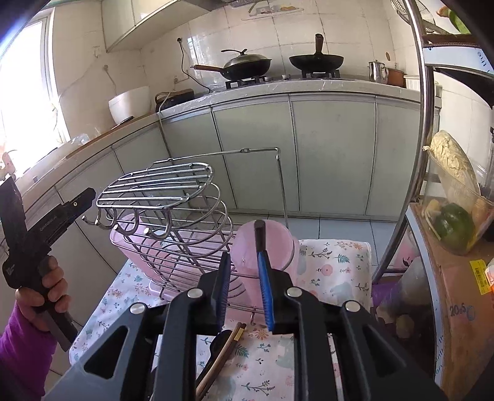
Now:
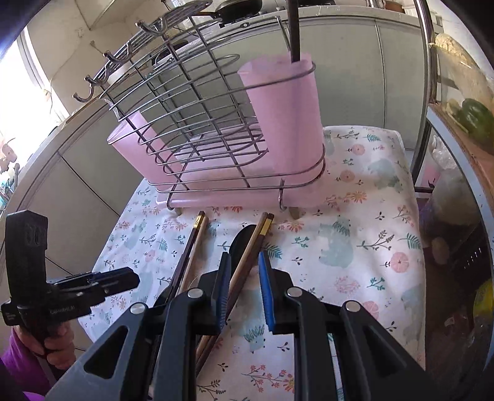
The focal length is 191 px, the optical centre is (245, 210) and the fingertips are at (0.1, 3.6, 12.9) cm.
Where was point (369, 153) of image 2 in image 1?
[335, 275]
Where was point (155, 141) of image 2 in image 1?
[151, 251]
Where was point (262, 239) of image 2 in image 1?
[235, 343]
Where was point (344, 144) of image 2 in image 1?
[316, 263]
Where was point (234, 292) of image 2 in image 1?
[212, 378]
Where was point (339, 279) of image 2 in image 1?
[288, 376]
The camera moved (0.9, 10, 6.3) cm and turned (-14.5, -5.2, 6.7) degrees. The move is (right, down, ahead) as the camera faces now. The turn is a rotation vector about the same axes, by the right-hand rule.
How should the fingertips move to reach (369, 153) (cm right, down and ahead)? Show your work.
In image 1: (335, 275)
Lens distortion: too large to triangulate
Estimated depth: about 22.6 cm
Right of the camera: about 17.9 cm
Down from the camera: about -8.2 cm
From the fingertips = (right, down, depth) - fingertips = (17.9, -8.2, 22.6) - (0.1, 3.6, 12.9) = (17.8, -11.8, 9.7) cm
Between the fingers? no
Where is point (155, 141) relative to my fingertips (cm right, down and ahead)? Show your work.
In image 1: (151, 251)
Lens distortion: too large to triangulate
Estimated depth: about 23.8 cm
Right of the camera: about -12.9 cm
Down from the camera: about -9.8 cm
From the fingertips = (right, down, depth) - fingertips = (-12.9, -9.8, 23.8) - (0.1, 3.6, 12.9) = (-13.0, -13.4, 10.9) cm
Between the fingers? no
